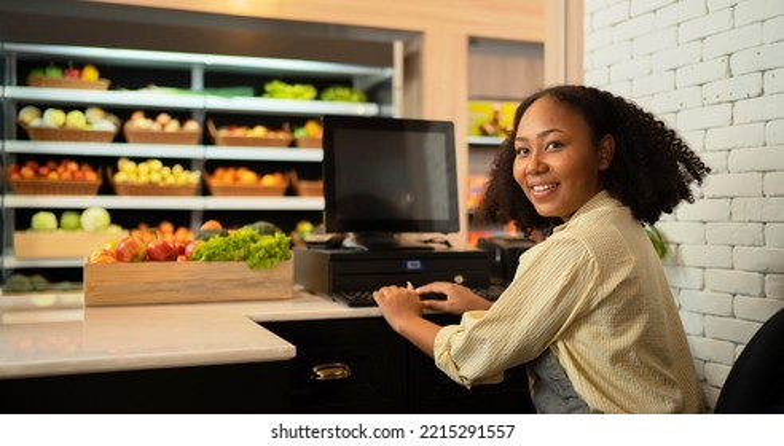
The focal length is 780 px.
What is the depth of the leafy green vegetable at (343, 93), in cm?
518.8
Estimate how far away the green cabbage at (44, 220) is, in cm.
461.3
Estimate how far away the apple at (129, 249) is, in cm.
242.2
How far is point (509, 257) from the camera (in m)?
3.00
